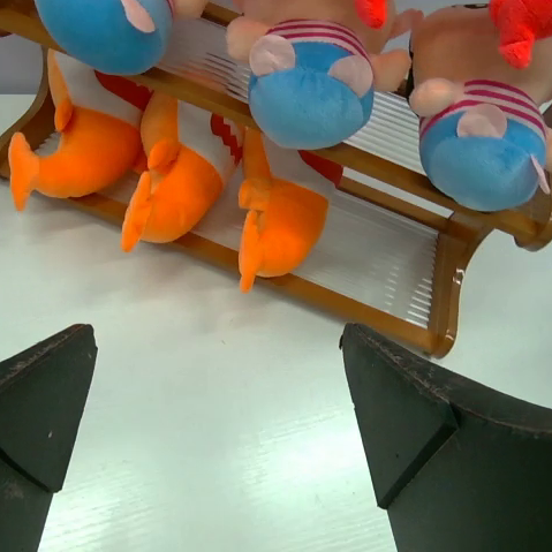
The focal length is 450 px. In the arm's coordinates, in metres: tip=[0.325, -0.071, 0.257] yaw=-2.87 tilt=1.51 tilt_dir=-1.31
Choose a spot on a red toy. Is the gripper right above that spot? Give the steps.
Red toy: at (523, 21)
Where the gripper would land: (173, 485)
Offset right in the image ≈ 0.157 m
Offset up in the image ≈ 0.180 m
Image right, in the arm's axes = (cos(yaw), sin(yaw)) = (cos(-2.87), sin(-2.87)) = (-0.963, -0.268)
Image up, in the arm's axes = (-sin(yaw), cos(yaw)) = (0.268, -0.963)
Move = offset right * image right + offset up * image up = 0.157 * (-0.963, -0.268) + 0.180 * (0.268, -0.963) = (-0.103, -0.215) m
New position = tip + move = (0.325, -0.071) + (-0.103, -0.215) = (0.222, -0.286) m
Length of the move = sqrt((-0.103)^2 + (-0.215)^2) = 0.238 m
Lined up (within 0.02 m)? 0.238 >= 0.02, so no
